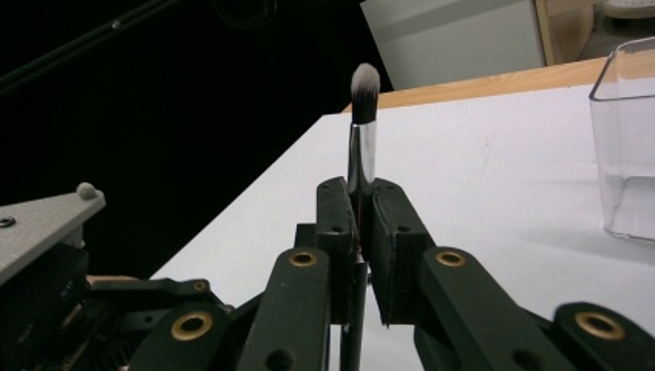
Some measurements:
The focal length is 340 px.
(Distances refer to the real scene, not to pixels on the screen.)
The estimated distance from pixel x=478, y=64 to pixel x=624, y=224 is 143 cm.
The depth gap between pixel x=79, y=340 and the farther pixel x=475, y=164 is 19 cm.
Looking at pixel x=530, y=238 and pixel x=624, y=224, the one further back is pixel x=530, y=238.
Pixel x=530, y=238 and pixel x=331, y=251 are 22 cm apart.
A straight line from pixel x=522, y=204 to pixel x=79, y=340 would be 29 cm long.
